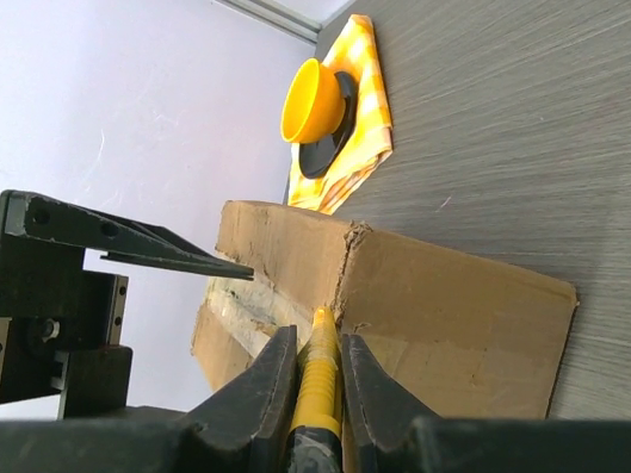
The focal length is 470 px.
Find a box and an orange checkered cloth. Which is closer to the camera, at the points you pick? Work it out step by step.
Box: pixel (468, 330), depth ≈ 25.2 cm
Orange checkered cloth: pixel (352, 54), depth ≈ 60.6 cm
Comparison: 25.2 < 60.6
Closer: box
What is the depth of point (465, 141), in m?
0.422
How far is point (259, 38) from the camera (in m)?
0.824
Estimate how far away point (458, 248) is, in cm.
40.4
